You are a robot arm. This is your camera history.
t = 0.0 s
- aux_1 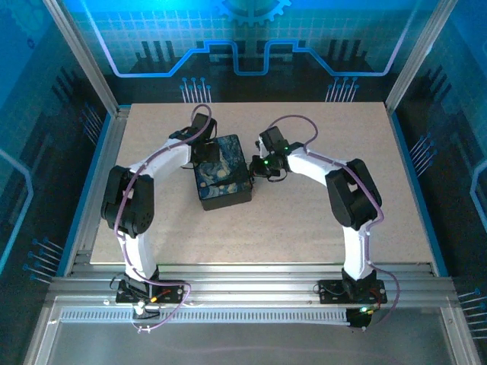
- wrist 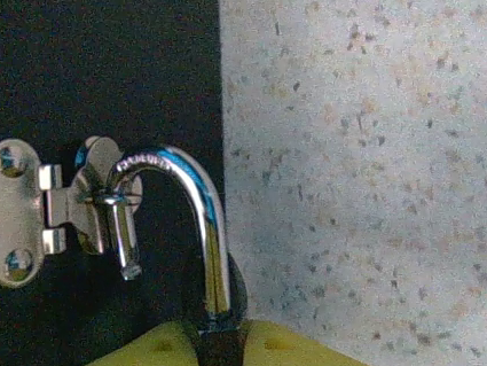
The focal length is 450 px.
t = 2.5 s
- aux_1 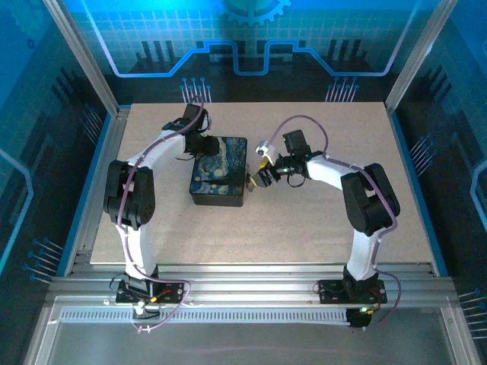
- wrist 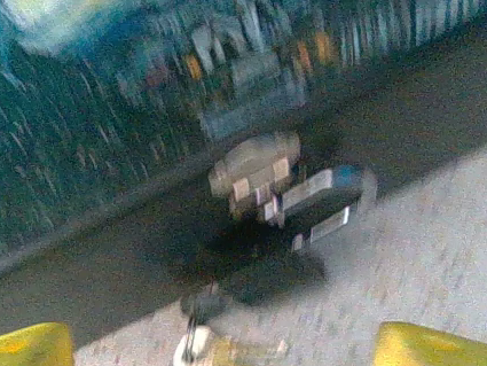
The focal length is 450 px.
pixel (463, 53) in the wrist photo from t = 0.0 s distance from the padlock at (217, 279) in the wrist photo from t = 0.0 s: 8 centimeters
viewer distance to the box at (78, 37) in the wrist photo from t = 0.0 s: 8 centimeters
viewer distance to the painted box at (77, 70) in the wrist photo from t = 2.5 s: 12 centimeters
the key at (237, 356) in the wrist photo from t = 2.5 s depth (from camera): 16 centimeters
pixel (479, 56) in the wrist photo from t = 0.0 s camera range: 11 centimeters
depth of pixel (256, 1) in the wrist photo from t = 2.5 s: 12 centimeters
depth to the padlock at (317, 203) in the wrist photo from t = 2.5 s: 13 centimeters
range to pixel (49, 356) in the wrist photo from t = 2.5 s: 8 centimeters
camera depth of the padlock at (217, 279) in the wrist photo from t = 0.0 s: 8 centimeters
